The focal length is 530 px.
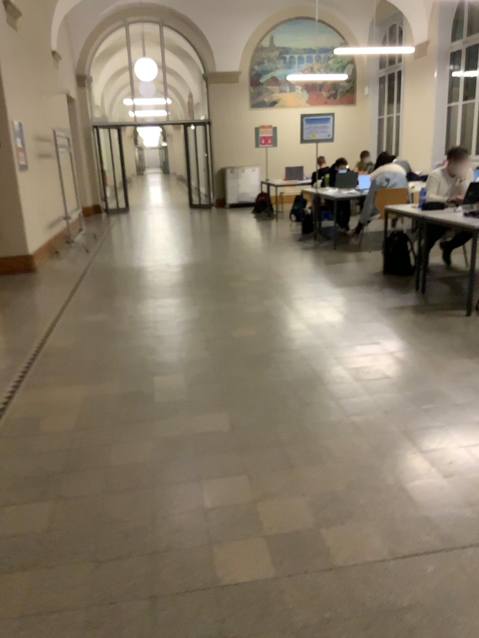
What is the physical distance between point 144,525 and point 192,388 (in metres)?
1.23

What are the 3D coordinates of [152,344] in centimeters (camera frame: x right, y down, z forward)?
(-63, 23, 392)

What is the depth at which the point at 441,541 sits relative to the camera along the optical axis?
1.89m

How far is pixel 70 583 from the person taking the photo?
1.74 m

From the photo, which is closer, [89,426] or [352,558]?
[352,558]

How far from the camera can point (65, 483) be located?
2277mm

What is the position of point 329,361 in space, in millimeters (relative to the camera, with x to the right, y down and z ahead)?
(602, 328, 3541)

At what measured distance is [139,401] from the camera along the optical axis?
3023 mm

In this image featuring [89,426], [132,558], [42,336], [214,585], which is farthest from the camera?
[42,336]

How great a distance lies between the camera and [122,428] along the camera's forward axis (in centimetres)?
272

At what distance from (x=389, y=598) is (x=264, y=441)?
1.02 m

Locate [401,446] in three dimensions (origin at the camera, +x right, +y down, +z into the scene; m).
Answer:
(0.77, 0.63, 2.51)

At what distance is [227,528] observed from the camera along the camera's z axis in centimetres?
198

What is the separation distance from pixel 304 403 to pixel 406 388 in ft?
2.08

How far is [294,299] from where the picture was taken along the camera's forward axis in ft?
16.1

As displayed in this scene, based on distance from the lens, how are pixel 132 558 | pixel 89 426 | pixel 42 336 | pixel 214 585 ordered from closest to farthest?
pixel 214 585 < pixel 132 558 < pixel 89 426 < pixel 42 336

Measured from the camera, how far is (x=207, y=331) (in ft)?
13.6

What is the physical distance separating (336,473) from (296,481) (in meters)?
0.18

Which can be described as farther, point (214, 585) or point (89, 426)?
point (89, 426)

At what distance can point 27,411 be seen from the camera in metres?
2.94

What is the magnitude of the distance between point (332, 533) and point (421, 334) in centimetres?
239

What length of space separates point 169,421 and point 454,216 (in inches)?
133
